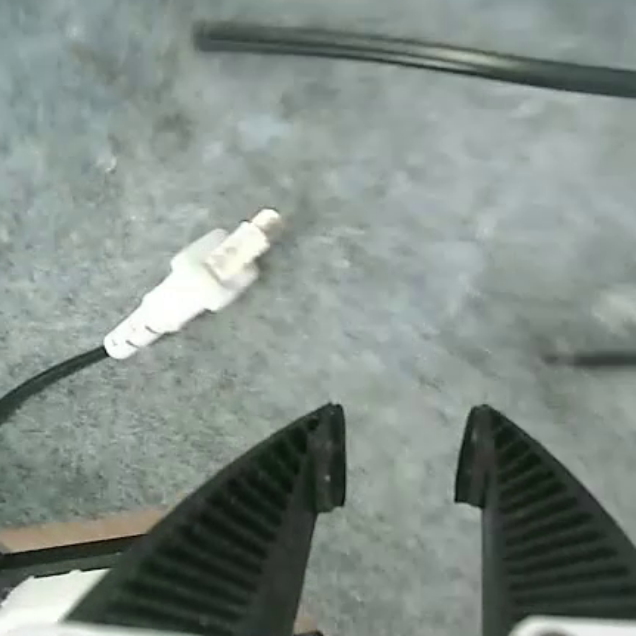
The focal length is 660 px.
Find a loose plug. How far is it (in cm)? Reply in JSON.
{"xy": [204, 284], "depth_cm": 15.5}
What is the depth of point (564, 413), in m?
0.181
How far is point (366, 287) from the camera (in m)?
0.166
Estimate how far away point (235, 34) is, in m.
0.144
